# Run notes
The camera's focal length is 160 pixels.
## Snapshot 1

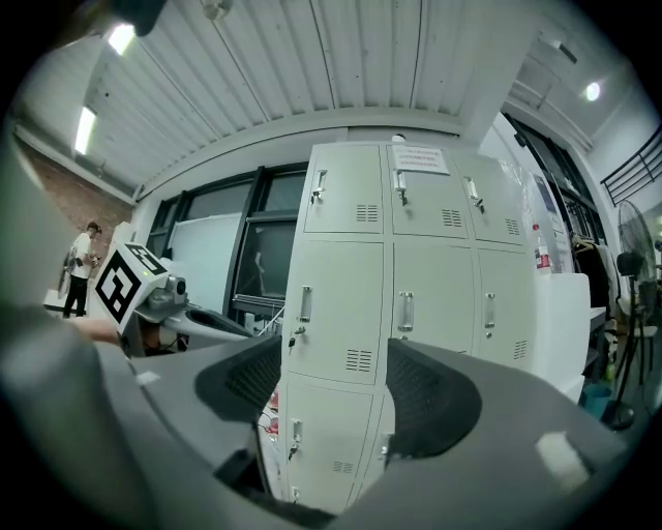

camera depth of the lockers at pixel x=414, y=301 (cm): 40
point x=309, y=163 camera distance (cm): 59
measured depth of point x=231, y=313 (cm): 125
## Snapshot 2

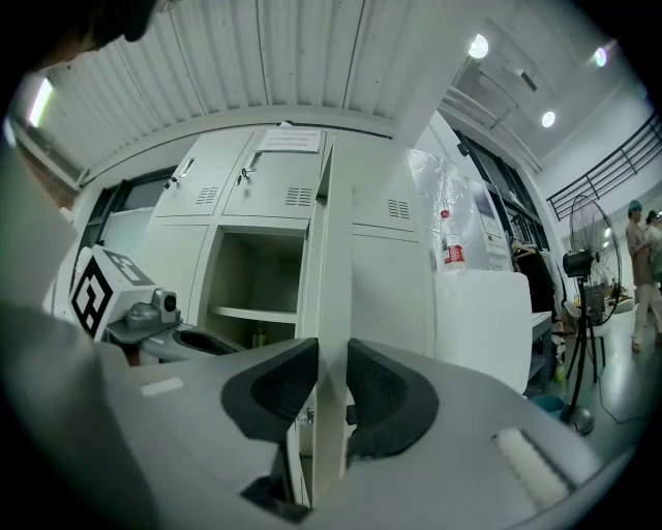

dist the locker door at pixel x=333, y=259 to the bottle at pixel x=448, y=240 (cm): 50
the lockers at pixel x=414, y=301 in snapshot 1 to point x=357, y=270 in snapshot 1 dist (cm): 19
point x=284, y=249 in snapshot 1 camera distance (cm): 140
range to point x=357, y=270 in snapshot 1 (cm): 45
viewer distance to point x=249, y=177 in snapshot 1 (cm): 172
